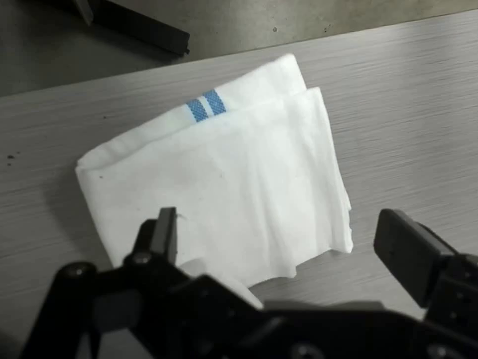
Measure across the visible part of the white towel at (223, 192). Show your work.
True size ≈ 15.5 cm
Opposite edges: (182, 106), (265, 279)
Apparent size = √((265 − 182)² + (279 − 106)²) = 192 px
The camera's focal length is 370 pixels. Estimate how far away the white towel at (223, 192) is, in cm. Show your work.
Distance from the camera = focal length × true size / apparent size = 370 × 15.5 / 192 = 29.9 cm
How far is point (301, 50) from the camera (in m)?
0.292
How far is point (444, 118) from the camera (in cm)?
32.1
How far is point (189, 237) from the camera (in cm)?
27.9
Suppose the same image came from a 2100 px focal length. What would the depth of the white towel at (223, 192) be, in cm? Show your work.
Distance from the camera = focal length × true size / apparent size = 2100 × 15.5 / 192 = 169.5 cm
